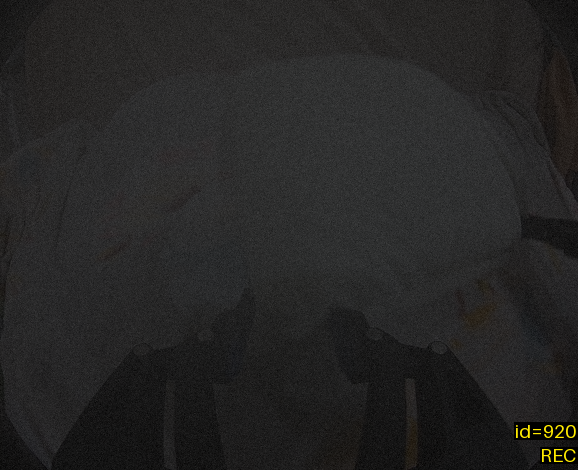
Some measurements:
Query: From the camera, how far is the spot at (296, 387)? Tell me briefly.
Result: The spot at (296, 387) sits about 10.6 centimeters away.
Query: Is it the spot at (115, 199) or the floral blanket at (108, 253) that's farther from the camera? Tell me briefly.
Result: Farther: the spot at (115, 199)
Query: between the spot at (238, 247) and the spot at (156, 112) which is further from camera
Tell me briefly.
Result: The spot at (156, 112) sits farther back.
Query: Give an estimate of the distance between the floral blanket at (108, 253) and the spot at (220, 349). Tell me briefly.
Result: ~19.1 centimeters
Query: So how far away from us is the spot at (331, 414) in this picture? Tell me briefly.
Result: Its depth is about 9.3 centimeters.
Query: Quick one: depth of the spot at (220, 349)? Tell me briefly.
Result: It's 7.0 centimeters away.
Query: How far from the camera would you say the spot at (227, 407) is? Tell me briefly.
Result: 9.6 centimeters from the camera.
